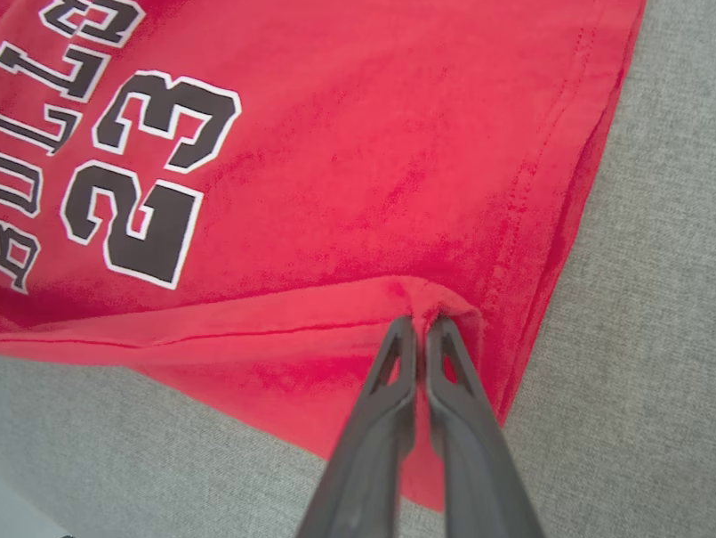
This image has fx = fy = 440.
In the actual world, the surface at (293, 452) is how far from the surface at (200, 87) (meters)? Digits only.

0.160

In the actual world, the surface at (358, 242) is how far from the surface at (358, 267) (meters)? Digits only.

0.010

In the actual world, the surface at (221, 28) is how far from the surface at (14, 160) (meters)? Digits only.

0.123

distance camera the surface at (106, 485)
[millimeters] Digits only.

218

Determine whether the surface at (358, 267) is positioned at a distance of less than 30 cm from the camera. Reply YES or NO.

YES

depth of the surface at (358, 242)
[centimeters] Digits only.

16.9

